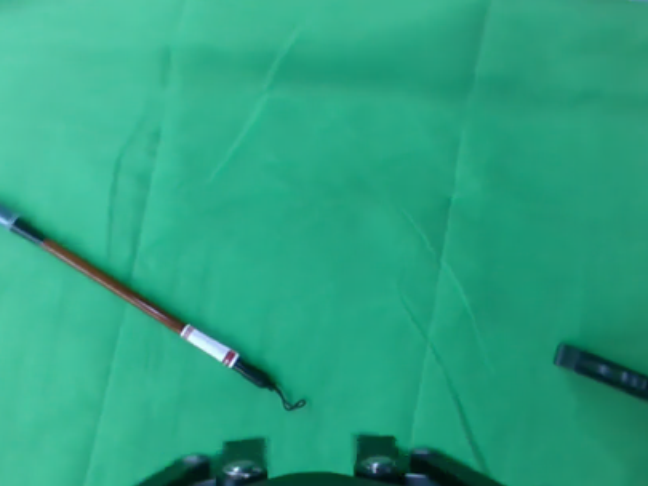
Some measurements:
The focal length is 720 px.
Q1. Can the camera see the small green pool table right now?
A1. No.

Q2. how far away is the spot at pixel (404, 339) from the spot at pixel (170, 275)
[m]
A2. 0.144

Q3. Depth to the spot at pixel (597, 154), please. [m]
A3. 0.436

